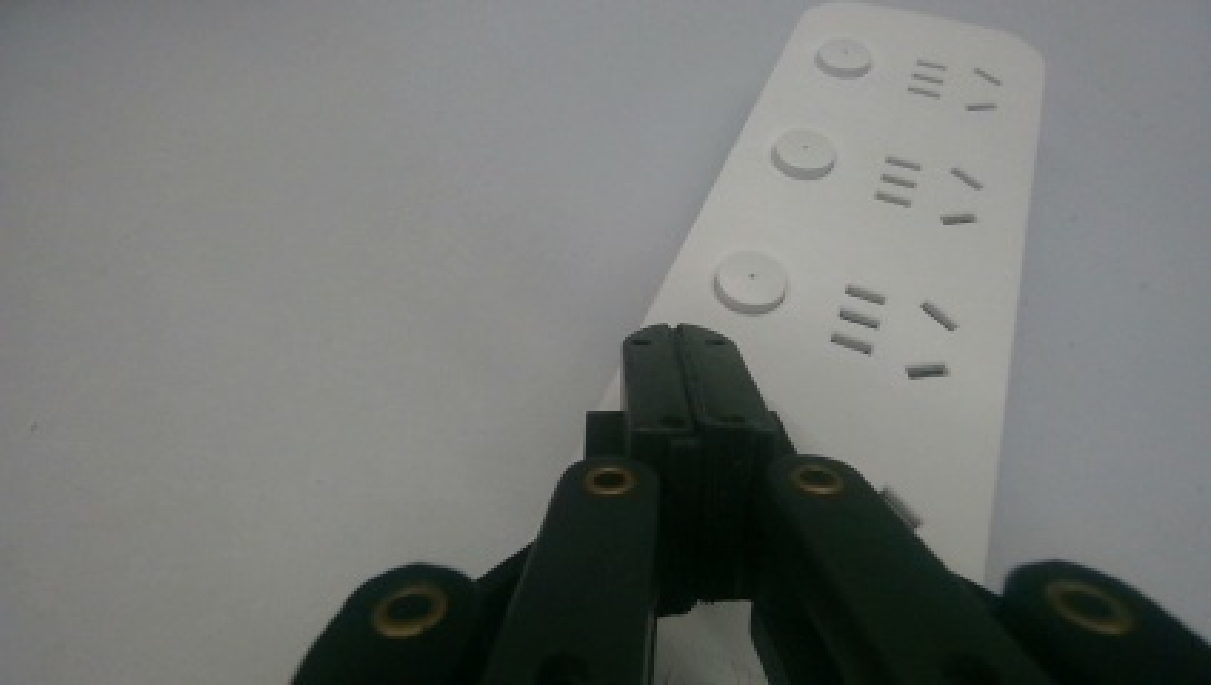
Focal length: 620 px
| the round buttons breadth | 0.015 meters |
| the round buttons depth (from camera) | 0.130 meters |
